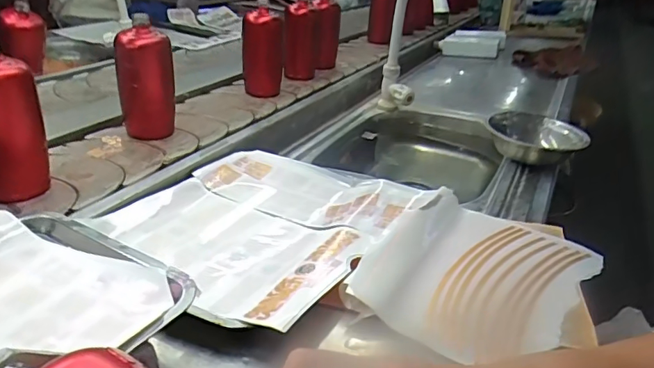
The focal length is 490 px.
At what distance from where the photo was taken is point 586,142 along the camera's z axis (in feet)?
2.642

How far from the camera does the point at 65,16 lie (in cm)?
211.3

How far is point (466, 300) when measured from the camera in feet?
1.591

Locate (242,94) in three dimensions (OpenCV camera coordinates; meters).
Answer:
(-0.183, -0.194, 1.070)

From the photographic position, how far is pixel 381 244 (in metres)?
0.527

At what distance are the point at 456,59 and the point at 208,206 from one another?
49.25 inches

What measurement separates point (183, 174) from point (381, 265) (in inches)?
13.50

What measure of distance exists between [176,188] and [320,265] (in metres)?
0.260

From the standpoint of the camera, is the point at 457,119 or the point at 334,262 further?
the point at 457,119

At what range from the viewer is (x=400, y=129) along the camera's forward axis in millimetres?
1072

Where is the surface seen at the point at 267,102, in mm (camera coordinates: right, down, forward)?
(-126, -173, 1045)

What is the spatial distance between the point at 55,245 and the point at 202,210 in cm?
19.3

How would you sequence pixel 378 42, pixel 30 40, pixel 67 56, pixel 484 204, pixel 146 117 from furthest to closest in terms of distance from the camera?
1. pixel 378 42
2. pixel 67 56
3. pixel 30 40
4. pixel 146 117
5. pixel 484 204

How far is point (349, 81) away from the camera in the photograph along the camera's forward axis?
1135 millimetres

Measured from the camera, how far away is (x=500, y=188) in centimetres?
71.3

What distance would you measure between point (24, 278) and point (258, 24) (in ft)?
2.356

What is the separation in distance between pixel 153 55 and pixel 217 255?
0.374 metres

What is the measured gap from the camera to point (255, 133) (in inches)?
33.27

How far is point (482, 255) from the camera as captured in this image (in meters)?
0.550

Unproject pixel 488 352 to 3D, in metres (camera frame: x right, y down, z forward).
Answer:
(0.143, 0.150, 0.434)

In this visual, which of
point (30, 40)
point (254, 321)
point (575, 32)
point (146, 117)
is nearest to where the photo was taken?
point (254, 321)

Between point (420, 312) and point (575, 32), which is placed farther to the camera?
point (575, 32)

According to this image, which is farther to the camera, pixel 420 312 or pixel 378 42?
pixel 378 42
